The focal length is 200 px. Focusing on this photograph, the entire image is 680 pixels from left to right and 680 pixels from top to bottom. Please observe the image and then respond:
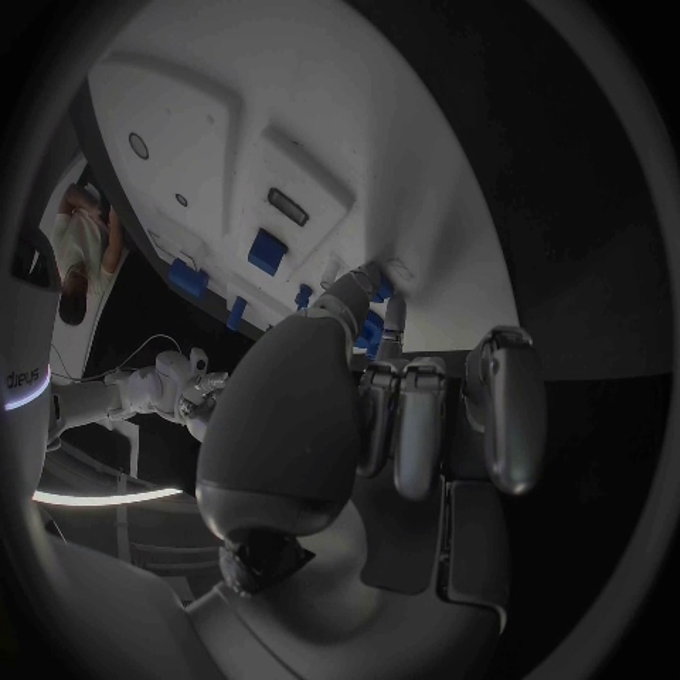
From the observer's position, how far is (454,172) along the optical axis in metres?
0.057

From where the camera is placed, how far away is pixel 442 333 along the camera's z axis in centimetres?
16.2

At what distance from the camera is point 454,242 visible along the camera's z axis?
8.4cm

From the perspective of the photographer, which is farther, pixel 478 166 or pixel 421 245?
pixel 421 245

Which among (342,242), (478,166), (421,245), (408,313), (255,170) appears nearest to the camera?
(478,166)

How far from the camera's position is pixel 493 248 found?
7.5cm

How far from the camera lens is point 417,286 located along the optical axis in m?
0.124

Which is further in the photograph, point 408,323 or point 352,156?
point 408,323

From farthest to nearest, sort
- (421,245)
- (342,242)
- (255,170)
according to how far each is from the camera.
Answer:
(342,242) → (421,245) → (255,170)

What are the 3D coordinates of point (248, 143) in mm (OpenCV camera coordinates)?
(-47, -79, 70)

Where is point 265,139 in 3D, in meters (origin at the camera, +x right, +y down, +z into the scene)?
(-0.033, -0.069, 0.061)

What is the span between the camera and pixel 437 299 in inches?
5.02

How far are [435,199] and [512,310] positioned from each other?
0.088 metres

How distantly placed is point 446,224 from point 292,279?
5.47 inches

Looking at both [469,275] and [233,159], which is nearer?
[233,159]

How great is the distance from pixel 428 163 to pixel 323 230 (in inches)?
2.37

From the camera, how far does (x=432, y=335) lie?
0.560 ft

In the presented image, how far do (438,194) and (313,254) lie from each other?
9.1cm

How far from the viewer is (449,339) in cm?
16.5

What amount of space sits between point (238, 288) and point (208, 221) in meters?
0.097

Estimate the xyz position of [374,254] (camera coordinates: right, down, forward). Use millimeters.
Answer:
(20, -43, 115)

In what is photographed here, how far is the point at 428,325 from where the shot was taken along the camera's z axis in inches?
6.28

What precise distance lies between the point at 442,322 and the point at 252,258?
0.491 feet
